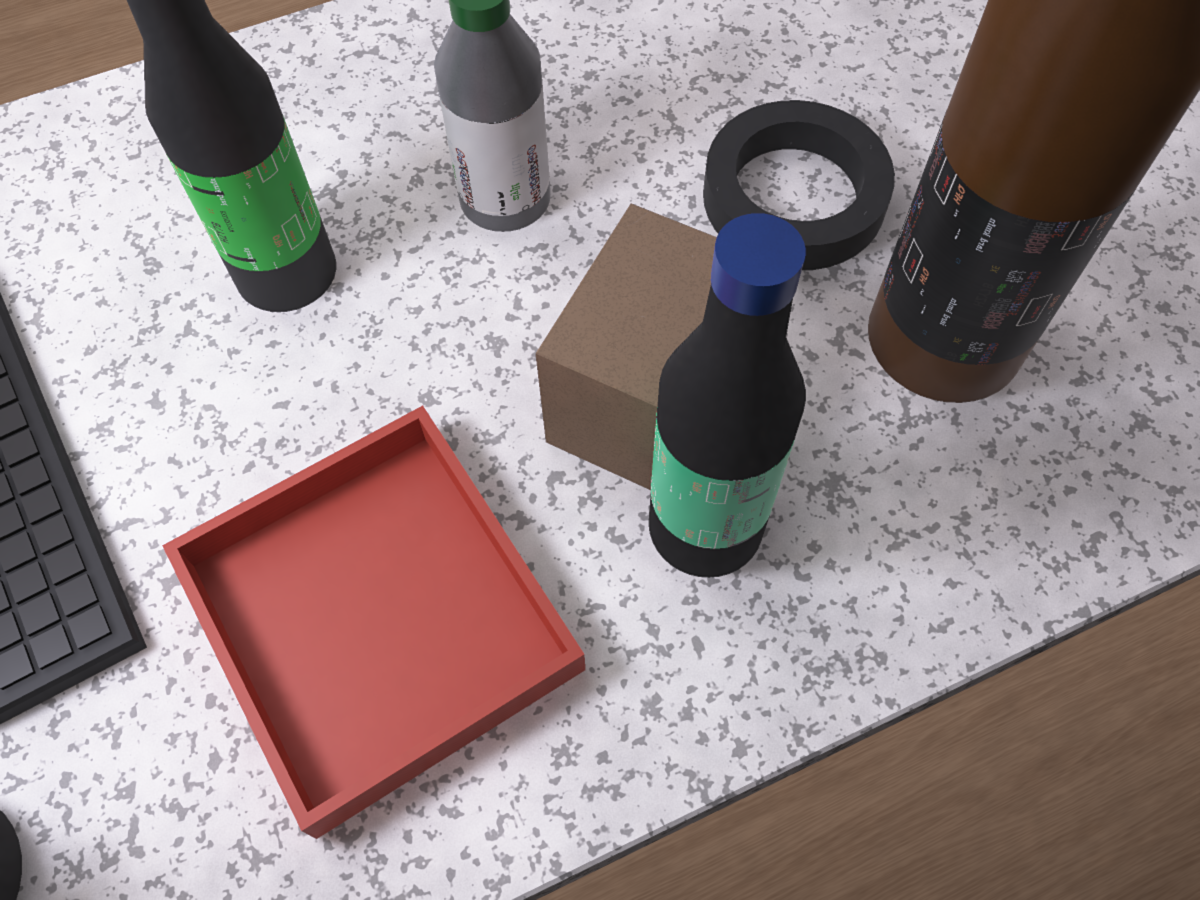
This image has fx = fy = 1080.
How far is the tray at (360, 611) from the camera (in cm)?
54.5
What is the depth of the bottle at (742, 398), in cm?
42.6
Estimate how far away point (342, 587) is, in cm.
54.7
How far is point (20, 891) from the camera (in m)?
0.486
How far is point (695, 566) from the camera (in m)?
0.540
